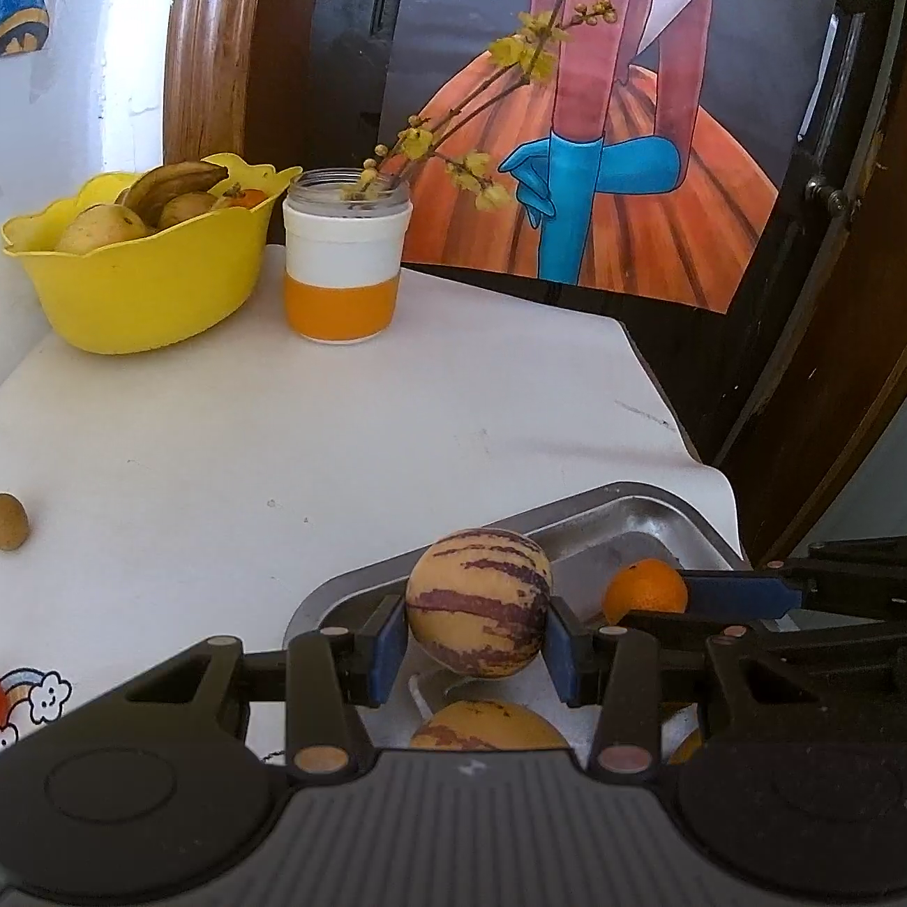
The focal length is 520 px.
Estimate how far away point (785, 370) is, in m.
0.80
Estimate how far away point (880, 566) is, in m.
0.15
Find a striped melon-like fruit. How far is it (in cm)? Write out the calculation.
Location: (478, 590)
Edge pixels: (464, 674), (489, 529)
Apparent size = √((489 − 464)² + (674 − 529)²) = 147 px
Real size ≈ 4.2 cm
Depth = focal length × real size ÷ apparent size = 520 × 4.2 ÷ 147 = 14.9 cm
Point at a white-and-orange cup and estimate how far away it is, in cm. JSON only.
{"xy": [342, 247], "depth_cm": 27.8}
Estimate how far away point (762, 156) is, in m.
0.56
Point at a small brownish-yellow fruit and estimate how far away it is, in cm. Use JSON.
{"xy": [462, 725], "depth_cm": 13.1}
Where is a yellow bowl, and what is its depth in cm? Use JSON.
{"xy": [153, 291], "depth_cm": 23.9}
